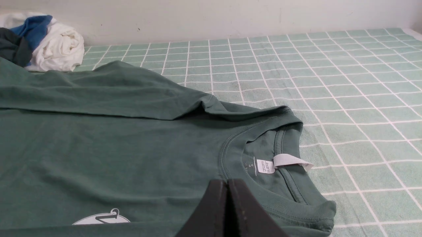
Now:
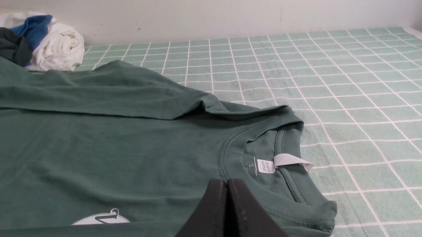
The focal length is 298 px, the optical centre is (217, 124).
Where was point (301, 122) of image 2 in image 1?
[300, 123]
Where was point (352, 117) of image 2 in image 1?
[351, 117]
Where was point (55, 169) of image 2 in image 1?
[55, 169]
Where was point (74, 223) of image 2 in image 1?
[74, 223]
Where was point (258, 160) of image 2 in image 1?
[258, 160]
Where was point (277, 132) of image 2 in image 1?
[277, 132]
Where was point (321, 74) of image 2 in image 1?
[320, 75]
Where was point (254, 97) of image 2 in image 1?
[253, 98]
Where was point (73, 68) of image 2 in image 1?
[73, 68]
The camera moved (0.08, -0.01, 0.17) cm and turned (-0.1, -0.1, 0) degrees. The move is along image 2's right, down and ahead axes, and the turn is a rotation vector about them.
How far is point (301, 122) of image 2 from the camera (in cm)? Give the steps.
In image 1: (300, 123)
Lens distortion: small
Corrected for the turn = (300, 123) rotated by (0.1, 0.1, 0) degrees = (301, 122)
Disparity in x = 301 - 301 = 0 px, too small to triangulate
Depth by eye ≈ 42.2 cm
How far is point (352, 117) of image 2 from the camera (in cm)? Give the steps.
In image 1: (351, 117)
Lens distortion: small
Corrected for the turn = (351, 117) rotated by (0.1, 0.1, 0) degrees = (352, 116)
Disparity in y = 116 - 117 = -1 px, too small to triangulate
Depth by eye ≈ 43.7 cm
